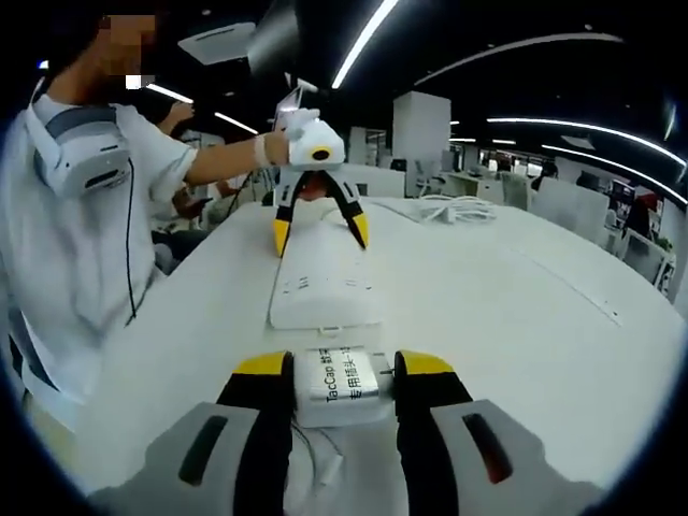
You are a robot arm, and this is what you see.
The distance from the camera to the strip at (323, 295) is 17.4 centimetres.
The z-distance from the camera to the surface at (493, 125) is 372.2 centimetres.
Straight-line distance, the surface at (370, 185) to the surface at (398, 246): 197.7 centimetres.
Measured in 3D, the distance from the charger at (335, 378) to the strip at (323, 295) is 9.2 centimetres.
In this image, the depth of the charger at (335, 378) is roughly 8.5 centimetres.
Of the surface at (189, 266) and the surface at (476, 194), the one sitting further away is the surface at (476, 194).
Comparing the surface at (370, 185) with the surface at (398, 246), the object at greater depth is the surface at (370, 185).
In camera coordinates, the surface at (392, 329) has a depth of 17.9 centimetres.
